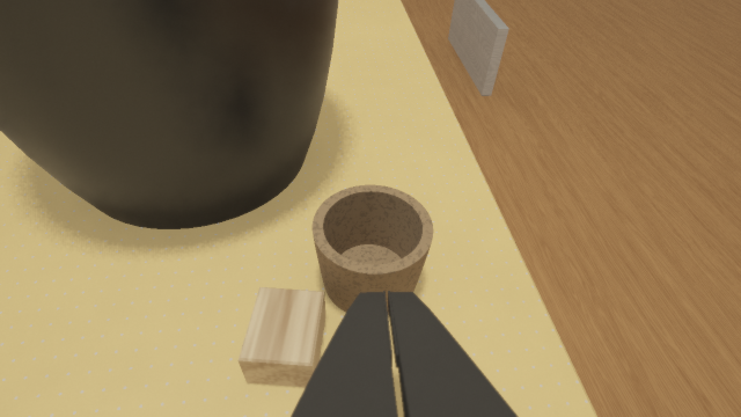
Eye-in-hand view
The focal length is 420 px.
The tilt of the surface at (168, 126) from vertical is 8°.
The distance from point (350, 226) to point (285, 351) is 7 cm.
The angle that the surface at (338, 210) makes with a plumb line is 4°.
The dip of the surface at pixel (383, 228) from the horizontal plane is 84°.
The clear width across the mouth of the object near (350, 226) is 4 cm.
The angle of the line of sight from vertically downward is 45°.
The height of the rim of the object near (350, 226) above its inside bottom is 4 cm.
